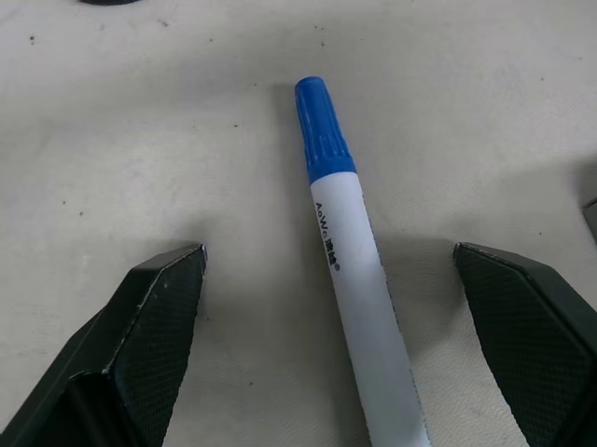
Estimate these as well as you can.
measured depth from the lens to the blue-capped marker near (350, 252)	0.09 metres
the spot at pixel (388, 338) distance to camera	0.09 metres
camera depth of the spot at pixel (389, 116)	0.12 metres
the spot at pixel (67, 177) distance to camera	0.11 metres
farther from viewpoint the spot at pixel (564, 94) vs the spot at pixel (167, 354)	The spot at pixel (564, 94)
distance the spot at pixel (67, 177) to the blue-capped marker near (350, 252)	0.09 metres
